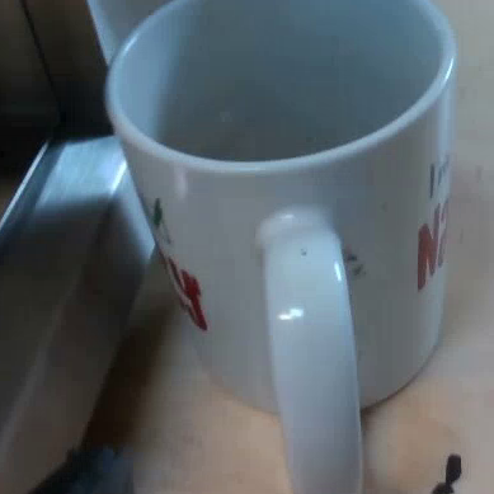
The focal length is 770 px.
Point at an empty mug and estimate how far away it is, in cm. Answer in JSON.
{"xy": [271, 147], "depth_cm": 23.9}
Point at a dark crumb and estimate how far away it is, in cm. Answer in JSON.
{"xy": [451, 475], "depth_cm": 21.3}
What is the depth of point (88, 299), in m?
0.208
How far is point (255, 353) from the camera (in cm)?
20.9
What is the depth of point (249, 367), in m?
0.216
